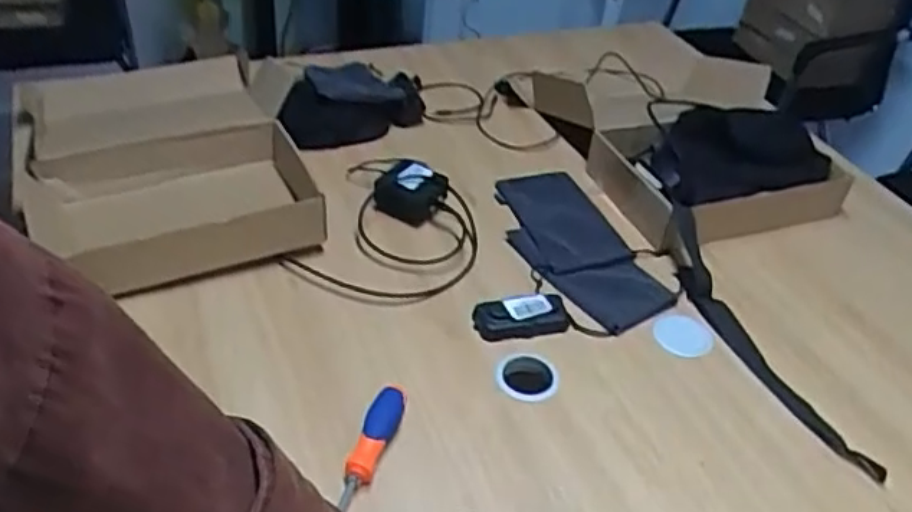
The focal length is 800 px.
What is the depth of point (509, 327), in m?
0.897
